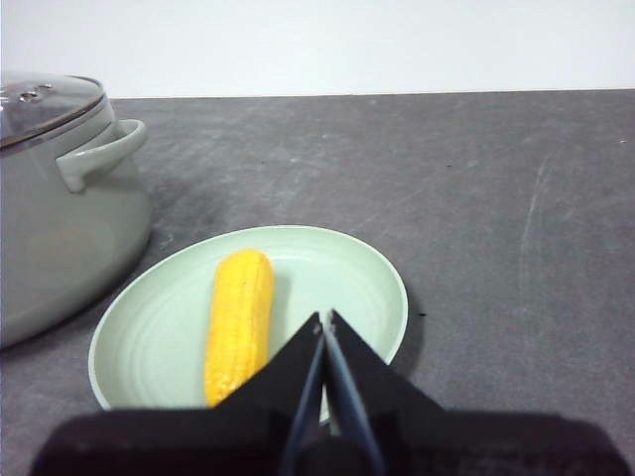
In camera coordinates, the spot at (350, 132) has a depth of 62.9cm.
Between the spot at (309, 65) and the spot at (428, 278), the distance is 55.3cm.
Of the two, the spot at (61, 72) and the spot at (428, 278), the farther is the spot at (61, 72).
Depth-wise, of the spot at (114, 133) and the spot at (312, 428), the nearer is the spot at (312, 428).
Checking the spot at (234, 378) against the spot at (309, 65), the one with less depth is the spot at (234, 378).
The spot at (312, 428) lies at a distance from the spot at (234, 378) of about 14.2cm.
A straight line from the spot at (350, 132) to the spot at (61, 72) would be 66.1cm long.
